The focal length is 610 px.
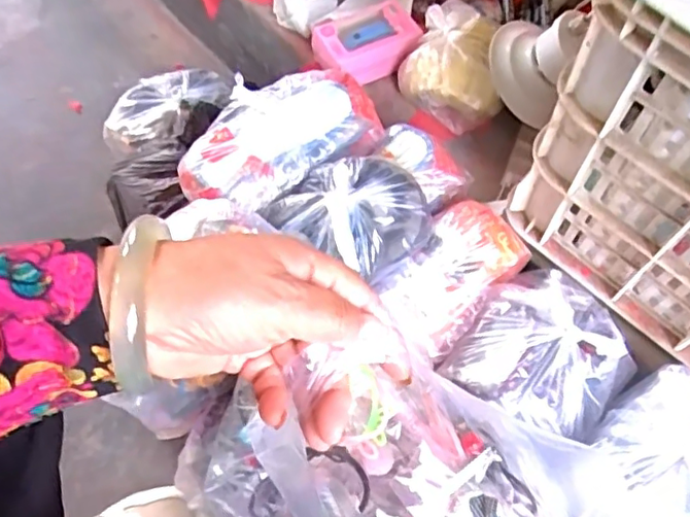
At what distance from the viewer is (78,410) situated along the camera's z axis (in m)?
0.70

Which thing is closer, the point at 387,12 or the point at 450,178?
the point at 450,178

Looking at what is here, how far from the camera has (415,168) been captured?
1.936 feet

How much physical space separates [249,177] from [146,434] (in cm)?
34.7

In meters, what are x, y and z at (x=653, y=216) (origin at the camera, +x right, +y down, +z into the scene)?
(0.231, -0.031, 0.461)

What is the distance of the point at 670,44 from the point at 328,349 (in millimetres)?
254

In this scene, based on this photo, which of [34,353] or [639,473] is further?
[639,473]

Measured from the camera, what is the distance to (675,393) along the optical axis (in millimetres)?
494

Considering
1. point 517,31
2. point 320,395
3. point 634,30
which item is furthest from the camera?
point 517,31

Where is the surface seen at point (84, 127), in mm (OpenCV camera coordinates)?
(-393, -199, 928)

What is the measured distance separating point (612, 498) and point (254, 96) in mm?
443

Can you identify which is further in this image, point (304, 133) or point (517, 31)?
point (517, 31)

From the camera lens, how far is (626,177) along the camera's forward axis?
45.6cm

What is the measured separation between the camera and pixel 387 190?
0.54 m

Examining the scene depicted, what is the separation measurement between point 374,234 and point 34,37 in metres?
0.80

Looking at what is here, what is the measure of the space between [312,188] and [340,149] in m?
0.07

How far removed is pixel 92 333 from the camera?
237 millimetres

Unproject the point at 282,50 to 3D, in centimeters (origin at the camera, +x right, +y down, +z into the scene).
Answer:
(-8.0, -26.8, 79.3)

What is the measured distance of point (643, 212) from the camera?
0.47 m

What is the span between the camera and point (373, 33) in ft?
2.24

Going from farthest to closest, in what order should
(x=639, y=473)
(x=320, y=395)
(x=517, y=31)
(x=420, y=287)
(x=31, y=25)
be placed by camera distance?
(x=31, y=25) → (x=517, y=31) → (x=420, y=287) → (x=639, y=473) → (x=320, y=395)

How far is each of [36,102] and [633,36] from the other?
0.90 metres

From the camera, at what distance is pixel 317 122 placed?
1.874 feet
